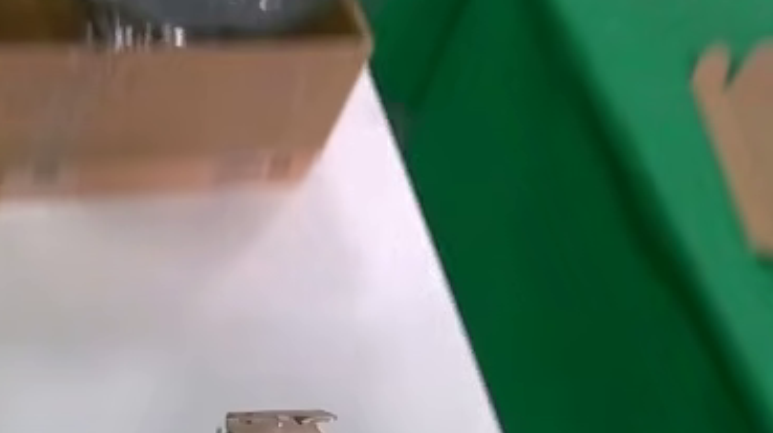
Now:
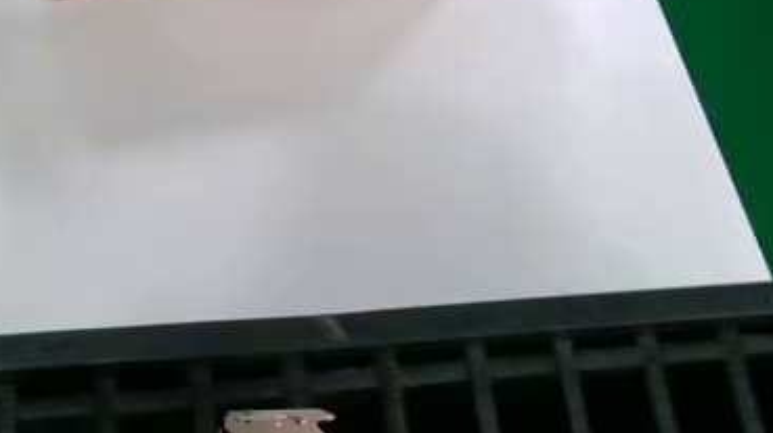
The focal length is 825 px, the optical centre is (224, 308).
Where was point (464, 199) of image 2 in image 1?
[269, 403]
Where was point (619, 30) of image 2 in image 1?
[401, 270]
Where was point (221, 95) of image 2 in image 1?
[69, 304]
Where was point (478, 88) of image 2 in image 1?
[286, 311]
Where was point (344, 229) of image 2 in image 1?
[167, 424]
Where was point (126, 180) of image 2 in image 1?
out of view
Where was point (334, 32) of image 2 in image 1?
[170, 257]
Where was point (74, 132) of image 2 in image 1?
out of view
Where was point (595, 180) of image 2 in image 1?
[379, 392]
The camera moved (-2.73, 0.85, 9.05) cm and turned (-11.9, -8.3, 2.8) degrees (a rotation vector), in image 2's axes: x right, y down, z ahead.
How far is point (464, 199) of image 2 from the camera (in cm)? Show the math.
In image 1: (269, 403)
Lens distortion: small
With the camera's turn undone = (269, 403) rotated by (11.9, 8.3, -2.8) degrees = (391, 226)
Disparity in x = 391 - 464 = -73 px
Pixels from centre = 391 - 224 = 167 px
Depth = (focal length * move right - pixels from centre * move ahead) / disparity = (825 * (-2.73) - 167 * 9.05) / (-73) = (-2252.25 - 1511.35) / (-73) = -3763.6 / (-73) = 51.6 cm
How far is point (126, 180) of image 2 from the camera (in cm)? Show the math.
In image 1: out of view, so can't triangulate
Estimated depth: about 49.7 cm
